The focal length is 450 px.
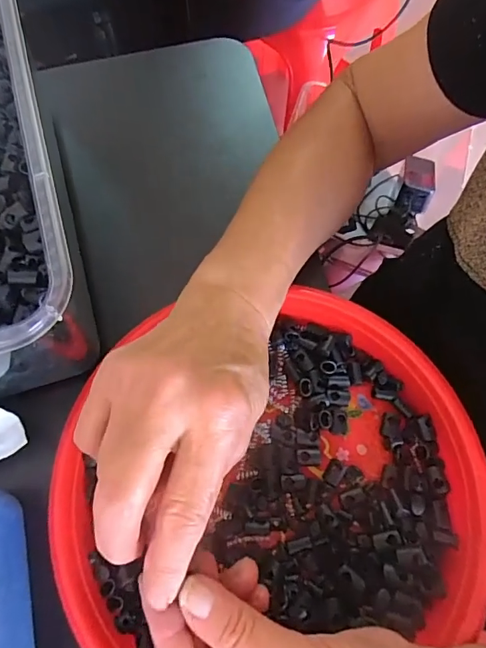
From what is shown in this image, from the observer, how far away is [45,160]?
0.19 meters

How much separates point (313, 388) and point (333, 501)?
6.6cm

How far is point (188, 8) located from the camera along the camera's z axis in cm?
61.6

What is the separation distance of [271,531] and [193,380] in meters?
0.14

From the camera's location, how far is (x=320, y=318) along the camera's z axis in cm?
30.4

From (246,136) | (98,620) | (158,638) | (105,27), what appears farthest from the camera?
(105,27)

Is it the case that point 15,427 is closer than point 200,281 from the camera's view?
No

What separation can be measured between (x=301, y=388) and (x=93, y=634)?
0.560 ft

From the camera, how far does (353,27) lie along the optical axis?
834 millimetres

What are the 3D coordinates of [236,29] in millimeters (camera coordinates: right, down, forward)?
(-12, -499, 732)

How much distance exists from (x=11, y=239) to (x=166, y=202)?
1.099 feet

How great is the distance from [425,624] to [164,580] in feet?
0.51

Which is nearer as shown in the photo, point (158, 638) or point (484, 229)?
point (158, 638)

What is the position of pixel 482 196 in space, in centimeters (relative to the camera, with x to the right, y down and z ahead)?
(15.5, -8.4, 29.7)

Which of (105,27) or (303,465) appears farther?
(105,27)

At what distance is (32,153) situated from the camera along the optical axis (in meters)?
0.19

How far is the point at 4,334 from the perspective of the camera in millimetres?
166

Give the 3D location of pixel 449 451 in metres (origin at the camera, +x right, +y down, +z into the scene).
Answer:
(0.122, 0.075, 0.280)

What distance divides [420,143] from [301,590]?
30.5 centimetres

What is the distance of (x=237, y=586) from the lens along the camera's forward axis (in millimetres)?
210

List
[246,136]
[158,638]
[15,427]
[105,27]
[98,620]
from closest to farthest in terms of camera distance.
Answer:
[158,638]
[98,620]
[15,427]
[246,136]
[105,27]

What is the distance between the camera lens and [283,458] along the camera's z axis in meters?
0.28

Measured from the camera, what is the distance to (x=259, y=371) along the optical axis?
21.1 cm
